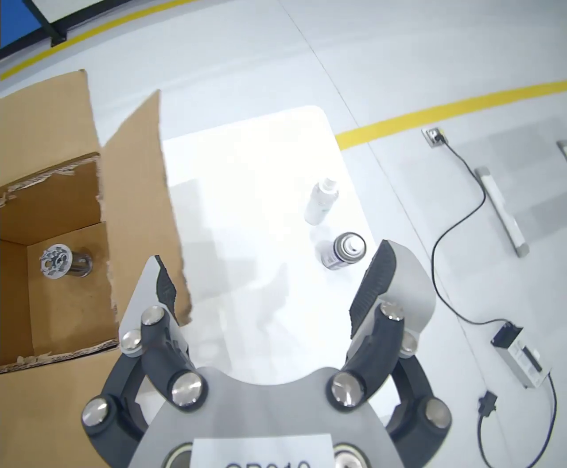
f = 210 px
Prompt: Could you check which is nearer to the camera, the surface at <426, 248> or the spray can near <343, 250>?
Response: spray can near <343, 250>

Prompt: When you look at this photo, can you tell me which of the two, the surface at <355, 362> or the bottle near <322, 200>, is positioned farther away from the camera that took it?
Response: bottle near <322, 200>

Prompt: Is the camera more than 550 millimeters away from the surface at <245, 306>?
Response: no

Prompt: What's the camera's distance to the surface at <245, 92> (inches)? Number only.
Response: 48.5

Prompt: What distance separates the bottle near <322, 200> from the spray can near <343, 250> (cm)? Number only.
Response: 7.9

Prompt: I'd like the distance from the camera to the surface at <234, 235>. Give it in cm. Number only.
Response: 39.0

